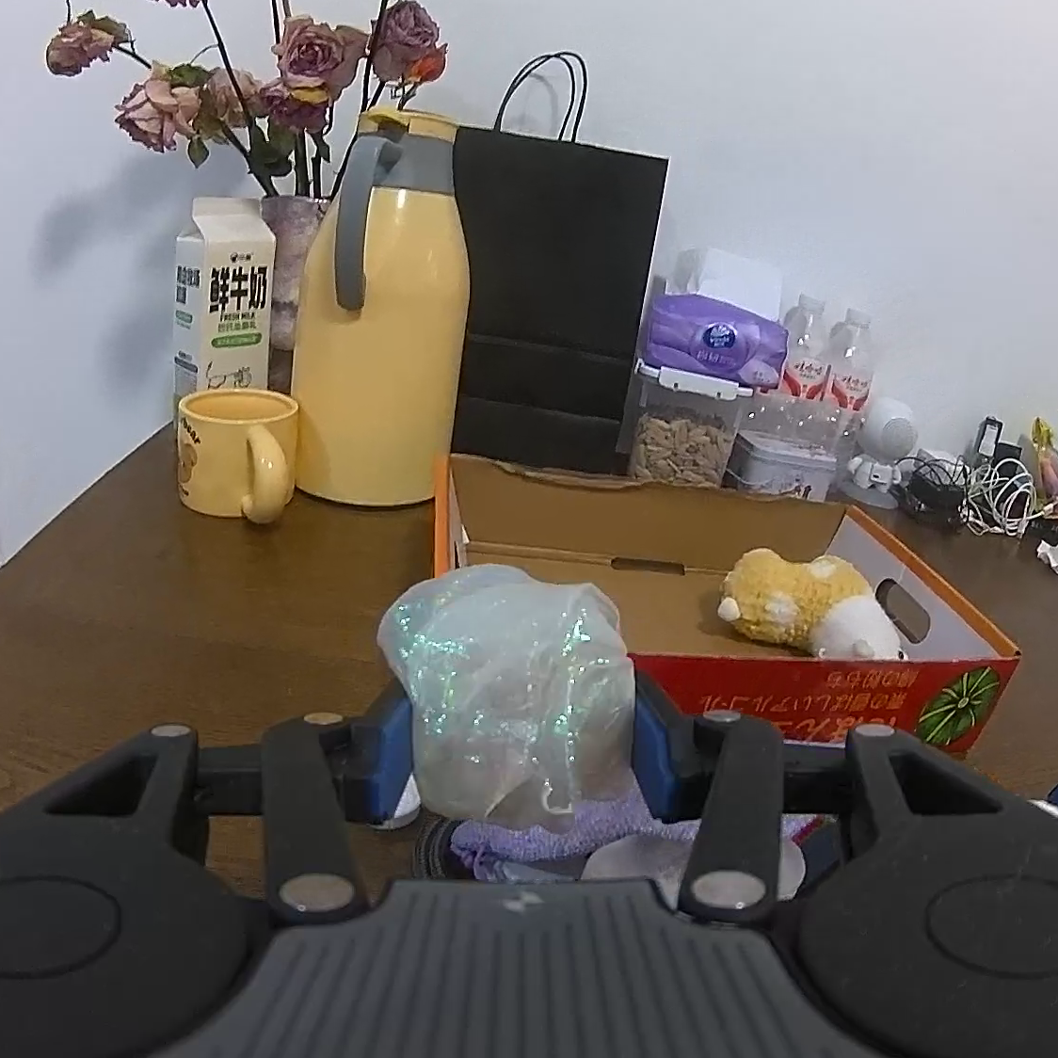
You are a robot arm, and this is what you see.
Does the yellow jug near [380, 328] measure less than 200 millimeters from side to side?
Answer:
Yes
how far is the wooden table near [60, 639] from the yellow jug near [380, 328] in real life
Answer:
308 millimeters
Work out which of the yellow jug near [380, 328] and the wooden table near [60, 639] is closer to the camera.
Answer:
The wooden table
